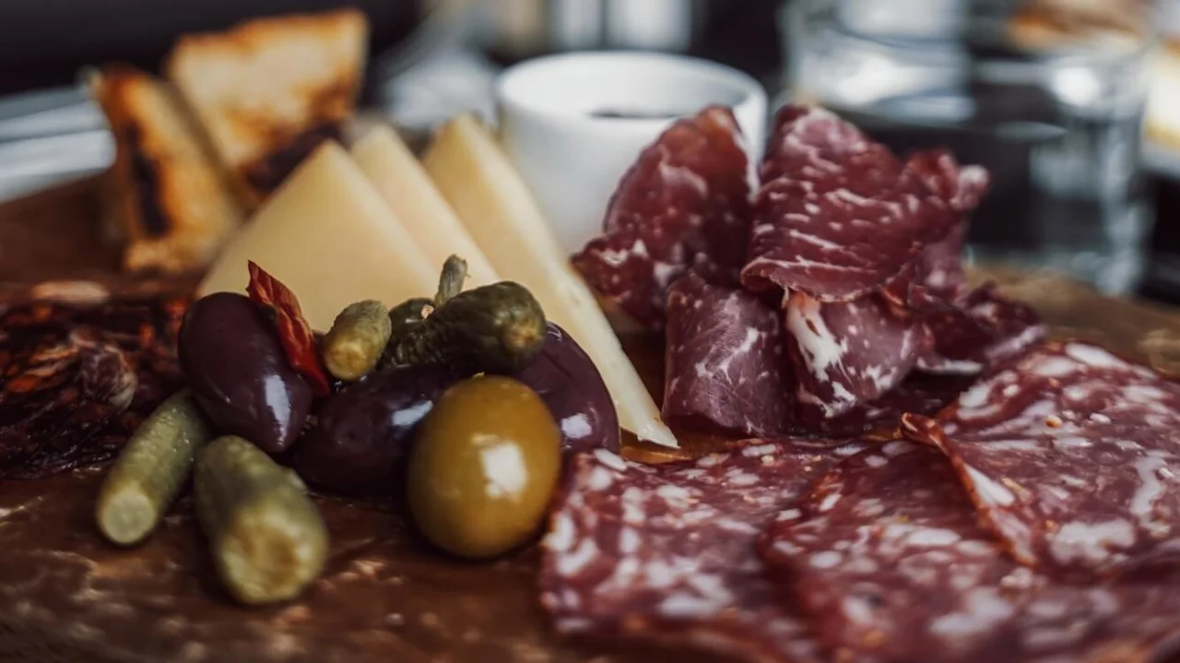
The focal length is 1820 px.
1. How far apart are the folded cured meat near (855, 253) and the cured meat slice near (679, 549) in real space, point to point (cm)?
It's about 7.5 centimetres.
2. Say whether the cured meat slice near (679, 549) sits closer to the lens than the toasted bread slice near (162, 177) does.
Yes.
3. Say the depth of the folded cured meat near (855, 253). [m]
About 0.332 metres.
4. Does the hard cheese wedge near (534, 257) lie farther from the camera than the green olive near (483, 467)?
Yes.
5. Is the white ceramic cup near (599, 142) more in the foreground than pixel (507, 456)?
No.
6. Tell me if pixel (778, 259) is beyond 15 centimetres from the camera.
Yes.
